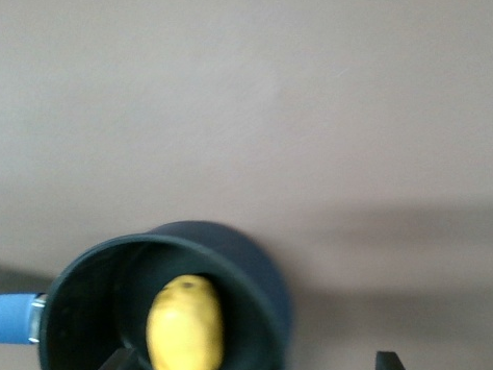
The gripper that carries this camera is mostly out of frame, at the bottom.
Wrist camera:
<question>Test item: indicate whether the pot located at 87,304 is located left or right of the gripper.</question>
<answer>left</answer>
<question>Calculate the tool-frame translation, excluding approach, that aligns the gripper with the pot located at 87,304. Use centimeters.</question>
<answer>13.8 cm to the left and 2.6 cm down</answer>
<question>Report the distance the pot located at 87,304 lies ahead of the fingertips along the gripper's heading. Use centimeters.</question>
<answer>13.6 cm</answer>
